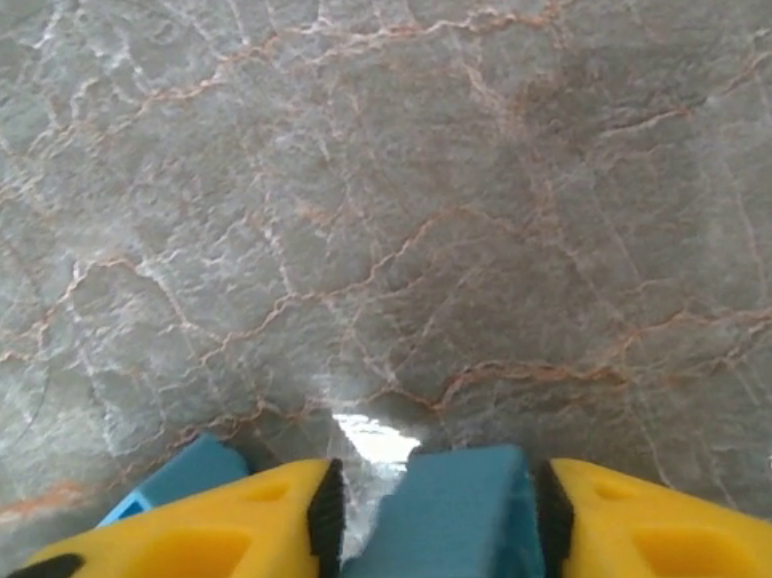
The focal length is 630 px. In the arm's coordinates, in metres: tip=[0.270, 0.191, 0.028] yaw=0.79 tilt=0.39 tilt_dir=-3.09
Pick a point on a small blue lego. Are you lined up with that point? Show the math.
Small blue lego: at (449, 548)
Going straight down, the gripper lands at: (441, 487)
Offset right in the picture ~ 0.005 m
Offset up in the picture ~ -0.001 m
Picture right, in the arm's axes = (cos(yaw), sin(yaw)) = (cos(0.79), sin(0.79)) = (0.704, 0.710)
Picture up, in the arm's axes = (-sin(yaw), cos(yaw)) = (-0.710, 0.704)
Move = offset right * picture right + offset up * picture up = 0.005 * (0.704, 0.710) + (-0.001) * (-0.710, 0.704) = (0.004, 0.003) m
Goal = tip + move = (0.270, 0.191) + (0.004, 0.003) = (0.274, 0.194) m
Length of the move = sqrt(0.004**2 + 0.003**2) = 0.005 m
Lined up (within 0.02 m)? 0.005 < 0.02, so yes
